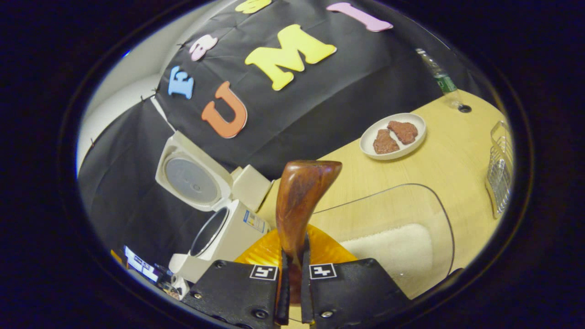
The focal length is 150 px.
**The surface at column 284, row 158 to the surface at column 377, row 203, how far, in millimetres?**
556

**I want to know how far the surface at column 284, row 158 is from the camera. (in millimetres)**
748

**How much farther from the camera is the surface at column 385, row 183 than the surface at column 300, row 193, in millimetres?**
198

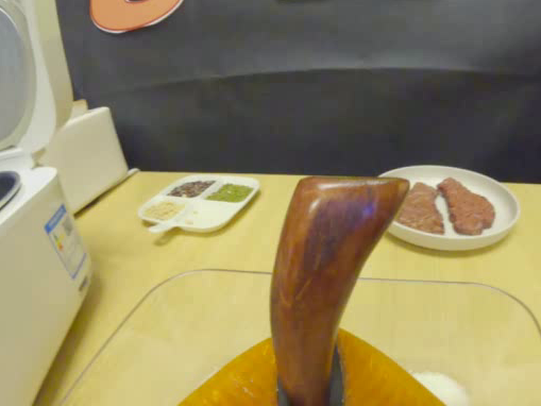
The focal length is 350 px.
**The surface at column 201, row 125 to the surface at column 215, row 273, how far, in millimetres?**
416

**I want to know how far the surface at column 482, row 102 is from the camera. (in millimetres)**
527

